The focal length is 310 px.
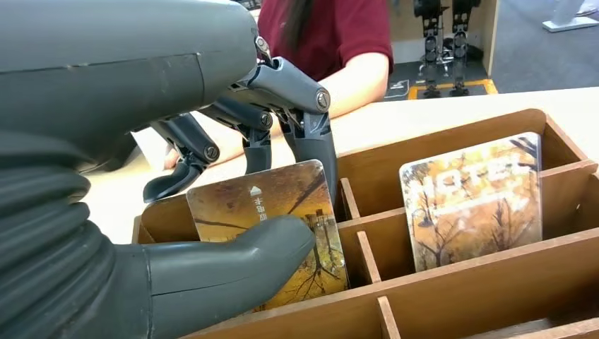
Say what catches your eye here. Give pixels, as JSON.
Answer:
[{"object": "room key card", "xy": [282, 212]}, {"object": "tray", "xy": [494, 282]}]

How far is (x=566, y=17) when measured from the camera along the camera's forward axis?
2.525 metres
